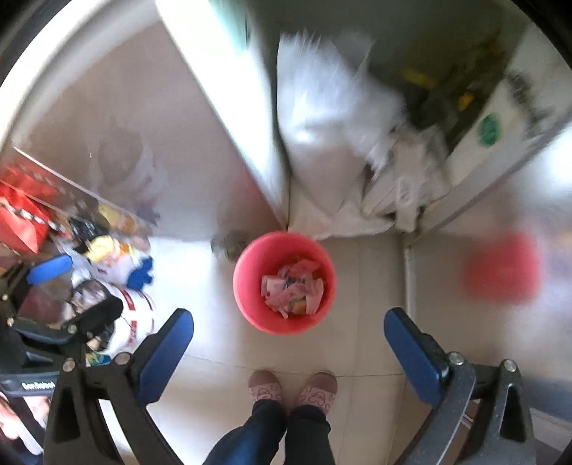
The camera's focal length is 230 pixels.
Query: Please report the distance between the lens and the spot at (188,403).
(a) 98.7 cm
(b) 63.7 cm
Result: (b)
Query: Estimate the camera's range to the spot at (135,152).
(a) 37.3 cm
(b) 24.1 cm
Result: (b)
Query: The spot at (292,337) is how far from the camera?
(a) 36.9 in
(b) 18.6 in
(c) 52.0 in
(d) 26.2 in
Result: (d)
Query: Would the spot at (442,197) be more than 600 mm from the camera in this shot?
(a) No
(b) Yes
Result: (a)
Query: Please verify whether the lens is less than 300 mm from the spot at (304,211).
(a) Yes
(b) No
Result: (b)
